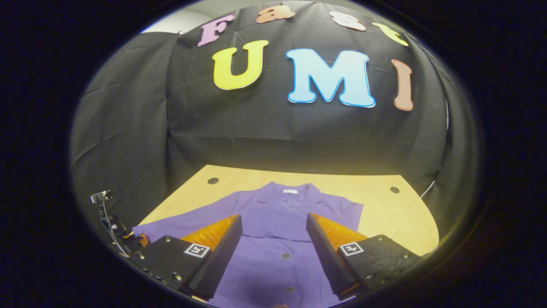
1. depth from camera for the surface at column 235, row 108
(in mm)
569 mm.
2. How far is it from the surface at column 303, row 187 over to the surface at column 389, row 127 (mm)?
500 mm.
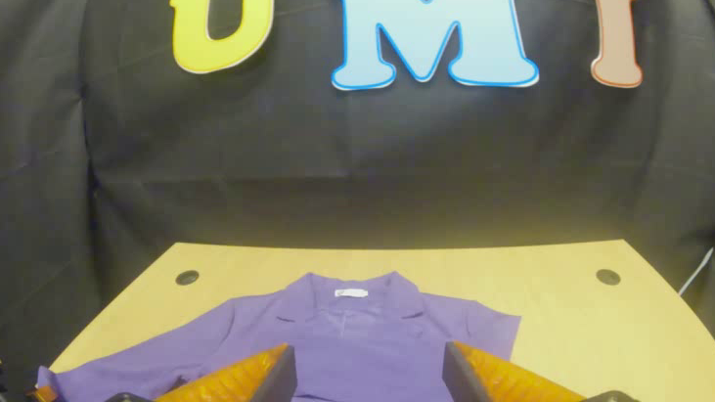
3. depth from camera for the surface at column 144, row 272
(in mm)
590 mm.
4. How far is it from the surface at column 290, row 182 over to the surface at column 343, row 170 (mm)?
114 mm.
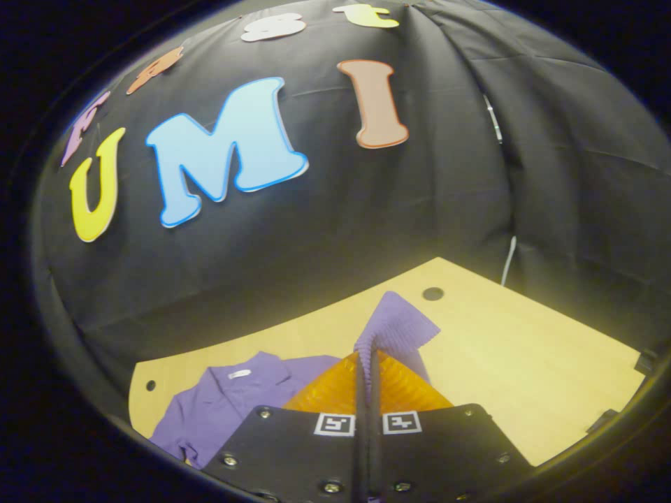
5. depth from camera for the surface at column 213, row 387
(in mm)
347 mm.
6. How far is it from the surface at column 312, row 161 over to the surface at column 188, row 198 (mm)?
285 mm.
